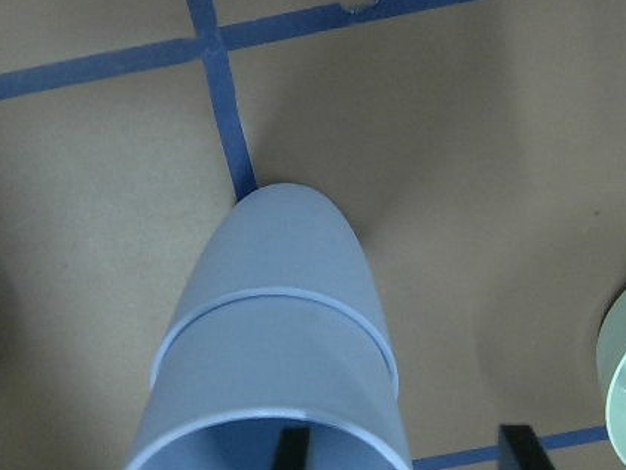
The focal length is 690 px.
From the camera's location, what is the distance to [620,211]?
305 millimetres

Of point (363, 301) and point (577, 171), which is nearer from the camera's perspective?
point (363, 301)

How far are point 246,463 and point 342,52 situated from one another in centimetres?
15.9

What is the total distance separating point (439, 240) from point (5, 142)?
0.191 m

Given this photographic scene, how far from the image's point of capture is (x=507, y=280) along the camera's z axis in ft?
1.050

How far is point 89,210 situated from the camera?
0.308 meters

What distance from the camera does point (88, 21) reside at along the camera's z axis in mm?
274

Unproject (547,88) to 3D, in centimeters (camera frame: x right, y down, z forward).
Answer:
(9.8, -6.1, 28.1)

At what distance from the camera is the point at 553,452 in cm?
36.3

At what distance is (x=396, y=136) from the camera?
0.956ft

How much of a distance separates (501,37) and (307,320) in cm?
15.3

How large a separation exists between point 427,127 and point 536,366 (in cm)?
13.8

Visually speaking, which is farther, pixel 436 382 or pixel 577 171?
pixel 436 382

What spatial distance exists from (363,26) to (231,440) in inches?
6.42

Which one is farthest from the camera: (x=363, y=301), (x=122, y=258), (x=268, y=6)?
(x=122, y=258)

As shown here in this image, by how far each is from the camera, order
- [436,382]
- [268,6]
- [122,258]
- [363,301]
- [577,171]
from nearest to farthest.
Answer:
[363,301]
[268,6]
[577,171]
[122,258]
[436,382]

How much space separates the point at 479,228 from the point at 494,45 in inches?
3.21

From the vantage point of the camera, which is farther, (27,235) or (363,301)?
(27,235)

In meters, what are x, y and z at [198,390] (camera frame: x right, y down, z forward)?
(-0.027, 0.036, 0.164)

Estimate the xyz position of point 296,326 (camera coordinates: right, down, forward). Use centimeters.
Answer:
(-0.4, 2.5, 18.6)

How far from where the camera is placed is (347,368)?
177 mm

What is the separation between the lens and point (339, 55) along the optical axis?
0.278 m

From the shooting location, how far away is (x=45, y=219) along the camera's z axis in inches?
12.18
